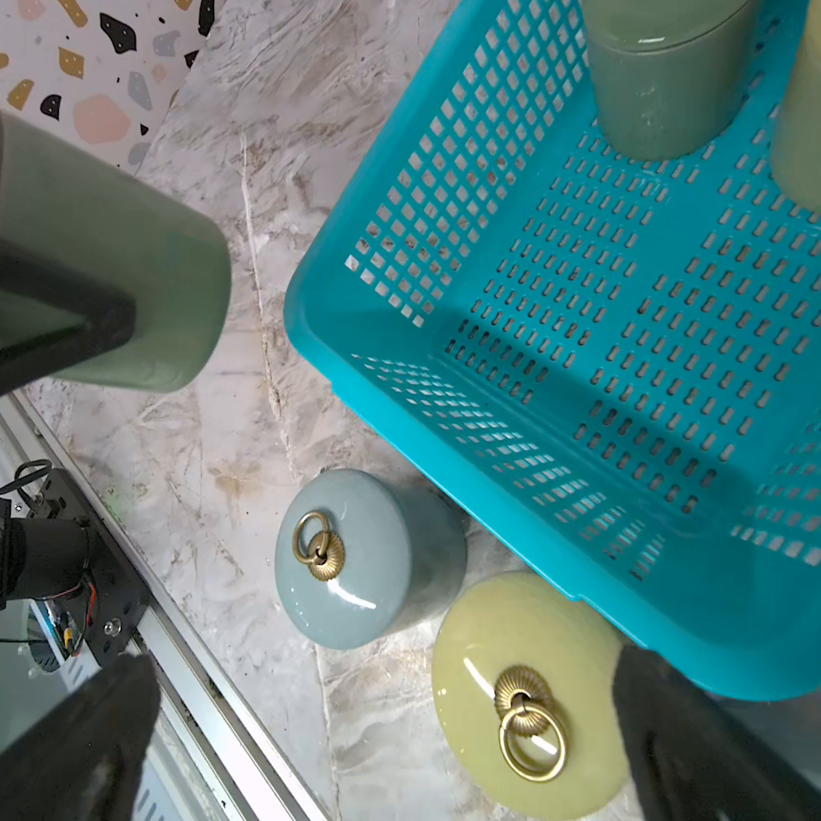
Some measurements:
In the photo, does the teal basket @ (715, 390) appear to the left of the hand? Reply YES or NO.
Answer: NO.
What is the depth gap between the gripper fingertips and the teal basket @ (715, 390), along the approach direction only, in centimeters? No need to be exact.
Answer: 17 cm.
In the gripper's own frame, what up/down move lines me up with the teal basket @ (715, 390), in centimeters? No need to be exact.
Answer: 2 cm down.
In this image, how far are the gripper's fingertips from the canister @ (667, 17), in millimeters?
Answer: 274 mm.
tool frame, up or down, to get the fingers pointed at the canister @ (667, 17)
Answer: Up.
